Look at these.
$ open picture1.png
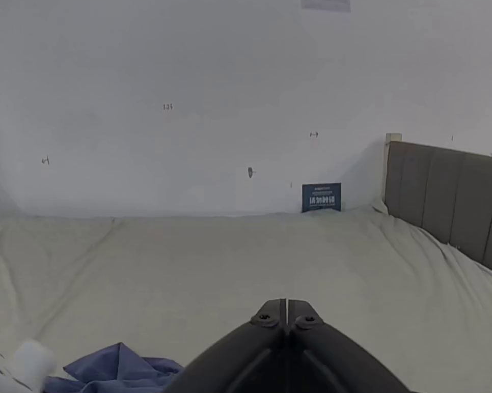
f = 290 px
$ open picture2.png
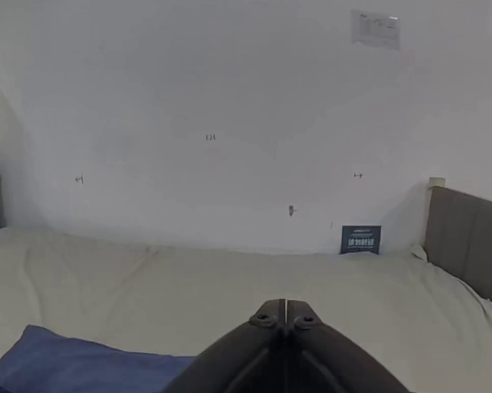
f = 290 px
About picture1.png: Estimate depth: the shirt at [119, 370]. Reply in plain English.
Judging by eye, the shirt at [119, 370] is 15.9 inches from the camera.

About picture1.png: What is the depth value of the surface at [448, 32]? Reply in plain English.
In camera coordinates, the surface at [448, 32] has a depth of 41.3 inches.

